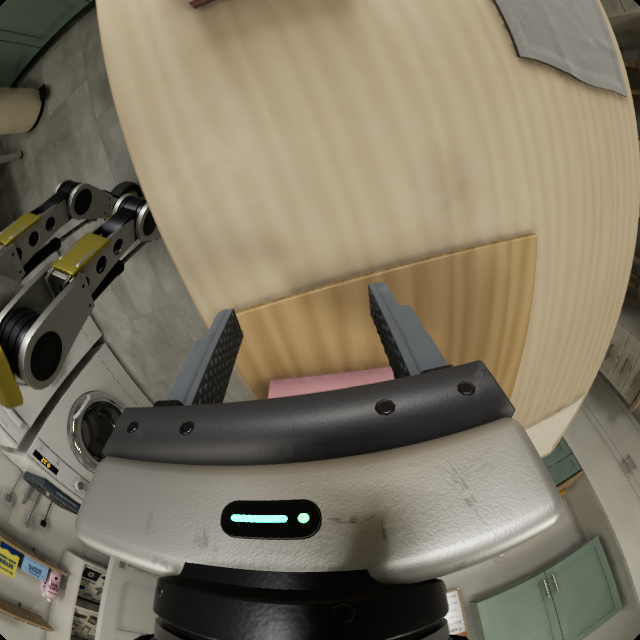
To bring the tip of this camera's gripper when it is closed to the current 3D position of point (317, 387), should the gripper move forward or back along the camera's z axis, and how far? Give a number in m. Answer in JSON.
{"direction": "forward", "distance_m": 0.103}

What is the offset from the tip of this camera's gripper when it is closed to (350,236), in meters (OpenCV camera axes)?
(0.034, -0.061, 0.055)

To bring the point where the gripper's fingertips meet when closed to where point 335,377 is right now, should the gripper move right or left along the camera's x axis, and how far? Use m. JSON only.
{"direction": "right", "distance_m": 0.025}

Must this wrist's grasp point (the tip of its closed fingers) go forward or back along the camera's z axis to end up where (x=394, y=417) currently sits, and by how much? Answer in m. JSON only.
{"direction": "back", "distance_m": 0.097}

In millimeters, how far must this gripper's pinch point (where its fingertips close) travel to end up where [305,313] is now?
80

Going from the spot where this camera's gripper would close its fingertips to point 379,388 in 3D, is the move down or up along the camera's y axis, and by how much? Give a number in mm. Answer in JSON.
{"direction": "down", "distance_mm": 22}

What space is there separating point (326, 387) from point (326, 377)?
1.4 centimetres

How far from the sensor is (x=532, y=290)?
0.753 ft

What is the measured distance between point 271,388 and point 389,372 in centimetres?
11.9

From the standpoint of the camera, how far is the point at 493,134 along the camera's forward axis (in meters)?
0.158

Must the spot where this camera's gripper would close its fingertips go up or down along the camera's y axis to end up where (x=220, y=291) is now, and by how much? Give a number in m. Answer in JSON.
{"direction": "up", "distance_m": 0.020}

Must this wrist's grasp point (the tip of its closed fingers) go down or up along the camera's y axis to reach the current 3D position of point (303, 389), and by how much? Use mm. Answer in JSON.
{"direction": "down", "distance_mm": 72}

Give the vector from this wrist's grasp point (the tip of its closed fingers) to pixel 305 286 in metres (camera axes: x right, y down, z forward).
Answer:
(-0.002, -0.023, 0.076)

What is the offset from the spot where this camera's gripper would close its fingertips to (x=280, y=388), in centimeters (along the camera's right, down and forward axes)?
(-2.9, 7.3, 10.7)

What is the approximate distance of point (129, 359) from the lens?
130.8 centimetres

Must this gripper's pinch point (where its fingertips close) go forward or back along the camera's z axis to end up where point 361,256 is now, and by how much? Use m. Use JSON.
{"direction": "forward", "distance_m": 0.064}

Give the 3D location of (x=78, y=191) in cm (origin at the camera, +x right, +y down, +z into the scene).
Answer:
(-59.8, -31.8, 42.3)

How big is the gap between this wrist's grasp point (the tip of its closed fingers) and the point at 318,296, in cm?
7.5

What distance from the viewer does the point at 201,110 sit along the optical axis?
14.7 cm

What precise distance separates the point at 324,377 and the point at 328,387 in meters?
0.015
